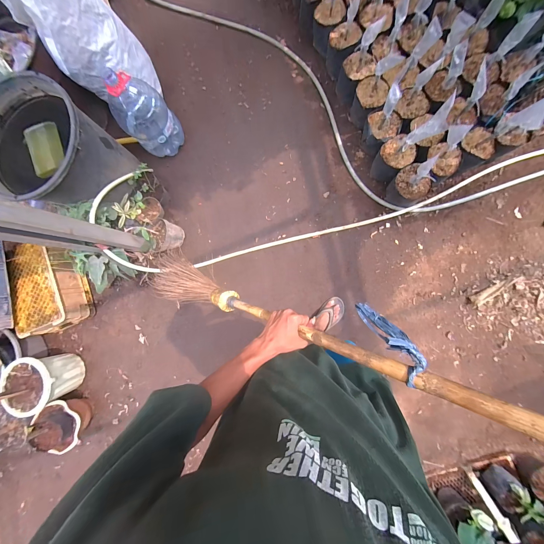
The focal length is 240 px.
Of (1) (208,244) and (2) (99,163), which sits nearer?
(2) (99,163)

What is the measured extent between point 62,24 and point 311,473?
1.45m

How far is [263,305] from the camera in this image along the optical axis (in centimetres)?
131.1

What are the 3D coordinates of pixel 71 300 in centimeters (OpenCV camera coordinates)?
(-106.4, 15.0, 127.7)

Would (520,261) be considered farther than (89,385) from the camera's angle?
No

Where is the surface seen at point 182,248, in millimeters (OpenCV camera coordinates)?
(-483, -126, 1307)

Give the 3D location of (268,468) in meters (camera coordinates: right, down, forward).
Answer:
(-0.003, 0.166, 0.204)

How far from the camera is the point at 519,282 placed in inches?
44.81

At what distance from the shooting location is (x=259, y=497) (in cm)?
17.3

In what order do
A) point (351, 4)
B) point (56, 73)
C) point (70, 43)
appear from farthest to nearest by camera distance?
point (56, 73) > point (351, 4) > point (70, 43)

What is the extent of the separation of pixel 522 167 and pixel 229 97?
1.50 m

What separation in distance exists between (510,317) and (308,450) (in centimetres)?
143.2

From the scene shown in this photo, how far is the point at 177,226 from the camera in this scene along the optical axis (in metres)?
1.26

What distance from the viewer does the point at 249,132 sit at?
1326 millimetres

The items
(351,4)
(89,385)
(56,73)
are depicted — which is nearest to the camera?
(351,4)

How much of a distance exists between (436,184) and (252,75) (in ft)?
3.67

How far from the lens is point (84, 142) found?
935 millimetres

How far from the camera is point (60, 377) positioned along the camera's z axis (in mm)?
1180

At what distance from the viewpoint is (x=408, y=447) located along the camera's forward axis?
0.36 meters

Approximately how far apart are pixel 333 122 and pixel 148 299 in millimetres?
1369

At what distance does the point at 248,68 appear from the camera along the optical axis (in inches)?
51.71

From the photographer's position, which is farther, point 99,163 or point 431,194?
point 431,194

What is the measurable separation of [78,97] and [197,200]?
75.6cm
